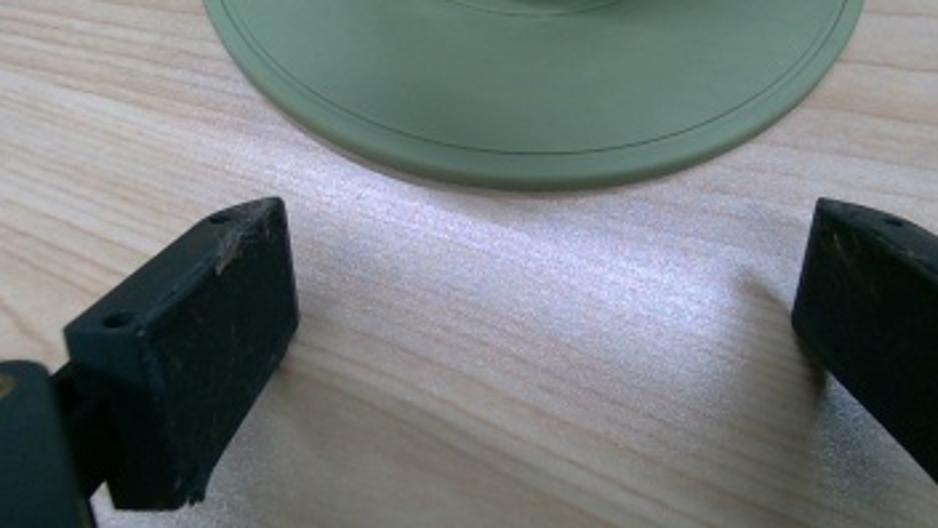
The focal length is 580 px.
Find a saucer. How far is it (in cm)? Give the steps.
Position in the image: (534, 60)
Edges: (222, 38), (848, 38)
Size in pixels = 848 - 222 = 626 px
Real size ≈ 13.3 cm
Depth = focal length · real size / size in pixels = 580 · 13.3 / 626 = 12.3 cm
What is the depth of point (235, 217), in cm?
7.9
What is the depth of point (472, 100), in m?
0.114
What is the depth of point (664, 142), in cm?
11.0
